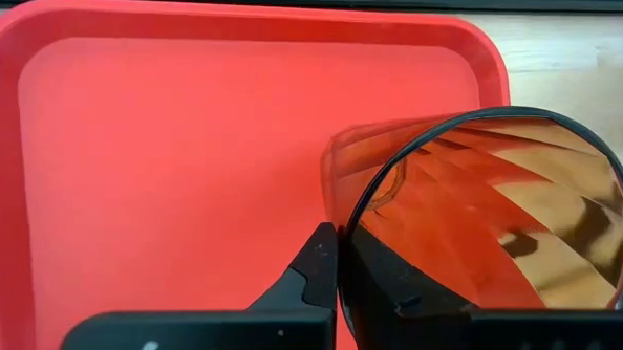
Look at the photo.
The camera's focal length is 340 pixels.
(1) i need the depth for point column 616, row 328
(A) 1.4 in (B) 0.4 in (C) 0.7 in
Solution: A
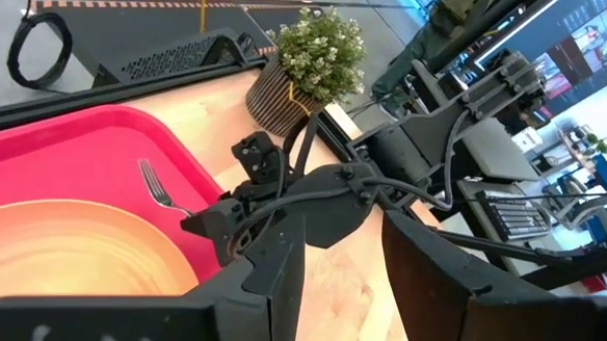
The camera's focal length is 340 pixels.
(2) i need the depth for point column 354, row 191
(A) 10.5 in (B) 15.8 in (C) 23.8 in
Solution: A
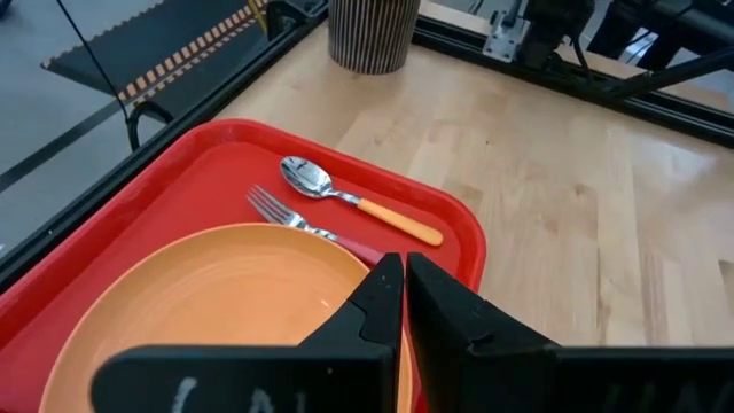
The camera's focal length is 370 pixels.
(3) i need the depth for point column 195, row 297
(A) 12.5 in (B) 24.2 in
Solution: A
